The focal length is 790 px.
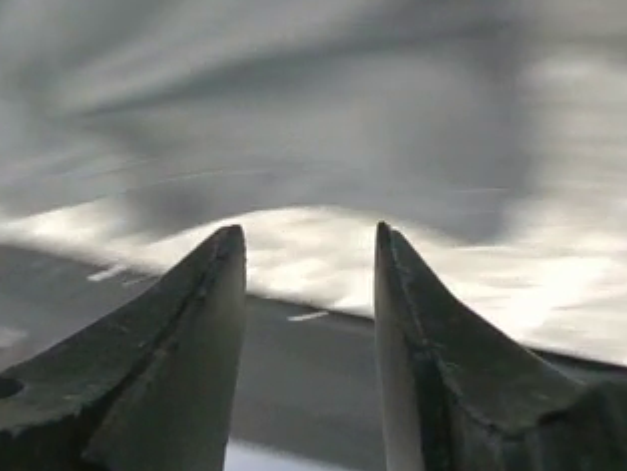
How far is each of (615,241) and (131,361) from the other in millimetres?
155

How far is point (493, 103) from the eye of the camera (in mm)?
182

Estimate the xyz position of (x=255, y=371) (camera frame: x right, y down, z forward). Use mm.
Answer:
(-23, 53, 317)

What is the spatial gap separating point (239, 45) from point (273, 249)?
3.21 inches

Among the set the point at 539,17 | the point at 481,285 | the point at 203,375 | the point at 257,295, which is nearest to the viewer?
the point at 203,375

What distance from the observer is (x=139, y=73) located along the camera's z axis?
211 millimetres

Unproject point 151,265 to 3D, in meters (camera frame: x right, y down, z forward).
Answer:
(-0.058, 0.010, 0.287)

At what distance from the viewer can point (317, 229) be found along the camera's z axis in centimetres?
24.0

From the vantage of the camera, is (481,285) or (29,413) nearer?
(29,413)

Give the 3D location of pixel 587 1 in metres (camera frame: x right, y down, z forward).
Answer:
(0.056, -0.047, 0.153)

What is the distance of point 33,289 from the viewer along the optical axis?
12.77 inches

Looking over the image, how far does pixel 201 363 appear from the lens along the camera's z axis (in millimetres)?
119

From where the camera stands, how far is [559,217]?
0.205 meters

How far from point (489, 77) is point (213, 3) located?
0.221 ft

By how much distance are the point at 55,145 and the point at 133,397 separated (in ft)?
0.600

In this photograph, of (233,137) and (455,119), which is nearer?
(455,119)

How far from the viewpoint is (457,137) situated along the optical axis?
193 millimetres

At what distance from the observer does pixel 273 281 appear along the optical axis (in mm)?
270

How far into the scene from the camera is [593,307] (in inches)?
9.01

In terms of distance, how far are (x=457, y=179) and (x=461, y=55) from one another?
0.041 m

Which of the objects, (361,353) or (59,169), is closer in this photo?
(59,169)

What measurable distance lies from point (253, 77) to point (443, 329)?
0.120 m

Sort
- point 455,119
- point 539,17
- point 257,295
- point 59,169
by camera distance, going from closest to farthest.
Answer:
point 539,17, point 455,119, point 59,169, point 257,295
